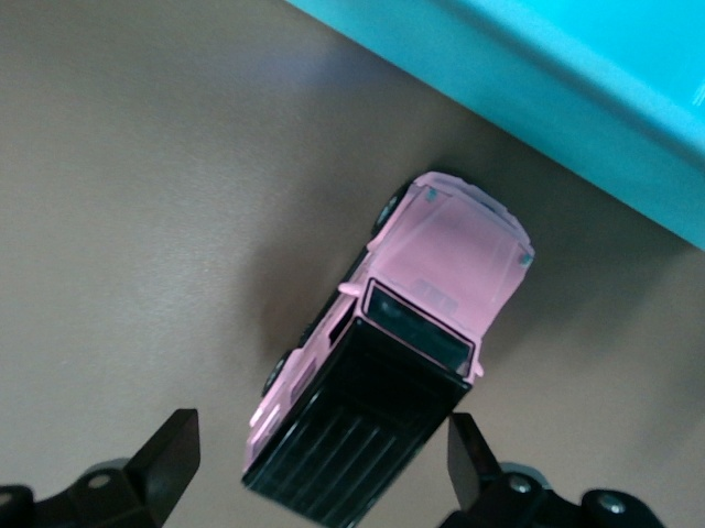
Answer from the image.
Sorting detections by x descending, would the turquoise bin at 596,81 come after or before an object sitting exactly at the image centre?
before
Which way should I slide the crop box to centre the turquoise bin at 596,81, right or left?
right
